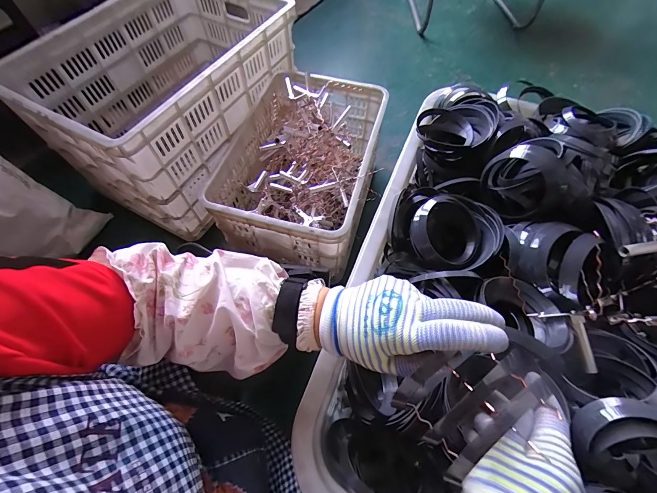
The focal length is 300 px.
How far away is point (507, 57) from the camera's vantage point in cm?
135.3

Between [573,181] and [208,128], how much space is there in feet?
2.519

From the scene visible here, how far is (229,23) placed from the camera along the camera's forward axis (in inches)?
38.38

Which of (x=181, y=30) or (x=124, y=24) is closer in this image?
(x=124, y=24)

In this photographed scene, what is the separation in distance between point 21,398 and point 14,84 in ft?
2.997

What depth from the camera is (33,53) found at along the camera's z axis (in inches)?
27.57

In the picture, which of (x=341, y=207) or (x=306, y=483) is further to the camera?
(x=341, y=207)

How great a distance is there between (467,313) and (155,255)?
0.297 meters

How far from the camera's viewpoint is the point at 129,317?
0.913 feet

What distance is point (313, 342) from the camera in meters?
0.307

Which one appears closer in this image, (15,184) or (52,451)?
(52,451)

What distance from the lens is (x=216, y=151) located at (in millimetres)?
836

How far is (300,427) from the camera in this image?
37.2cm

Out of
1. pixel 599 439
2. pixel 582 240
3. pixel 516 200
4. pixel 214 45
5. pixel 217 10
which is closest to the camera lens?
pixel 599 439

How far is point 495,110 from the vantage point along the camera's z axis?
0.549m

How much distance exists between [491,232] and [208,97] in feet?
2.250

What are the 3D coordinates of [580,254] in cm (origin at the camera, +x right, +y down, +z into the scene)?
(36.3, 1.2, 43.7)

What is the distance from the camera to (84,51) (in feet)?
2.522

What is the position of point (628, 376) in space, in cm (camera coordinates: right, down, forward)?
(38.9, 16.8, 39.4)

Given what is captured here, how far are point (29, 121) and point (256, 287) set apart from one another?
81.1 cm

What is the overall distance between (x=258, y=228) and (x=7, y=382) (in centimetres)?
54.5

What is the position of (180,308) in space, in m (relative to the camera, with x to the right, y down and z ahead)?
(-0.140, 0.059, 0.288)

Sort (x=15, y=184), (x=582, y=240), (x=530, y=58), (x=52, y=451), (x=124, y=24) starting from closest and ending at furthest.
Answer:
(x=52, y=451), (x=582, y=240), (x=15, y=184), (x=124, y=24), (x=530, y=58)
